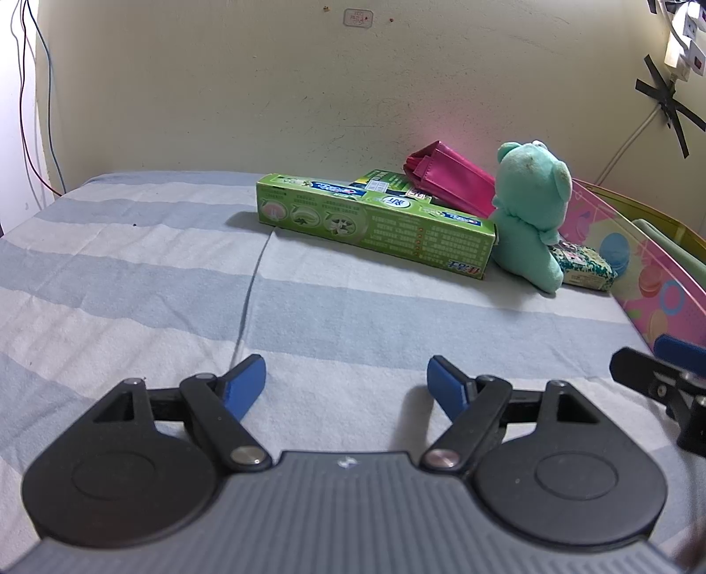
The distance between the lens and pixel (527,202) is 21.2 cm.
Measured from the camera, the closer of pixel (416,272) and pixel (140,291) is pixel (140,291).
The camera is separated from pixel (411,423) by 14.0 cm.
The direct distance between pixel (316,447) and pixel (416,272) works out to 15.3 cm.
Pixel (411,423) lies at a distance from pixel (527,202) of about 17.8 cm.
Between pixel (316,447) and pixel (331,322), the one that lies farther from the camera is pixel (331,322).
The camera's distance to pixel (203,265) comes out to 22.7 cm.
The vector from pixel (203,265) to pixel (331,322) has a length of 10.9 cm.
